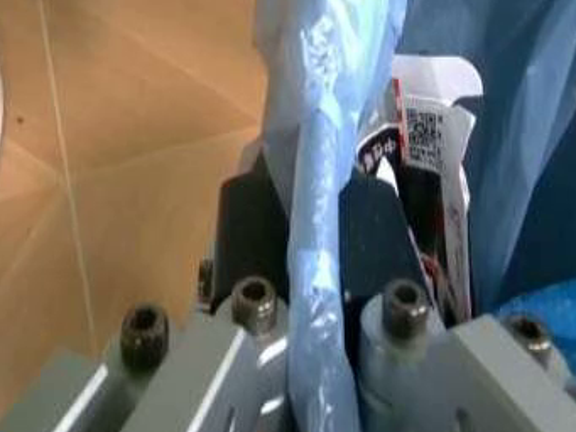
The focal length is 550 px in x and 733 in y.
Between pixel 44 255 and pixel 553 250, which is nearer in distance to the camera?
pixel 553 250

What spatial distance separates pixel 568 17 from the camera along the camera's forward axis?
0.188 metres

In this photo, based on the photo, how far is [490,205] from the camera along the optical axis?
219mm

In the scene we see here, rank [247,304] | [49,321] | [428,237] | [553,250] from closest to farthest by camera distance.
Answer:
[247,304]
[428,237]
[553,250]
[49,321]

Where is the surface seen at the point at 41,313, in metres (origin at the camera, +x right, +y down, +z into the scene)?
(-0.207, 0.061, 0.450)

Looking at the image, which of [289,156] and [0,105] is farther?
[0,105]

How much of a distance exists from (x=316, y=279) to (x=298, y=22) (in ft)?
0.122

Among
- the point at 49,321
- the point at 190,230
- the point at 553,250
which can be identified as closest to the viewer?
the point at 553,250

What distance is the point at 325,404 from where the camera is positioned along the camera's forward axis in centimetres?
8.7

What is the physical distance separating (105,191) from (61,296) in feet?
0.270

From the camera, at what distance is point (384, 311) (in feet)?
0.301

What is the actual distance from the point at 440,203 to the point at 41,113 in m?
0.450

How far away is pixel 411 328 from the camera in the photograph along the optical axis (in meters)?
0.089

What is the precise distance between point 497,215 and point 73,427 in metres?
0.184

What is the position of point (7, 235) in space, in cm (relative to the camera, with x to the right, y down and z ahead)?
(-24.6, 1.3, 46.4)

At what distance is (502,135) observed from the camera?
208 mm

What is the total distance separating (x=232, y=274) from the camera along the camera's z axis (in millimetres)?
105

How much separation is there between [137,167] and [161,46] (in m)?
0.115

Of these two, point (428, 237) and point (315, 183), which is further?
point (428, 237)

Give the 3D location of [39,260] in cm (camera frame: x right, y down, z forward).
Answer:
(-21.6, 2.9, 46.3)

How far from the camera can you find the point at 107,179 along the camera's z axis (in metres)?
0.503

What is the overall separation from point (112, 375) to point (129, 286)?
405mm

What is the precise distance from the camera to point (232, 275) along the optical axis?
10.5 centimetres
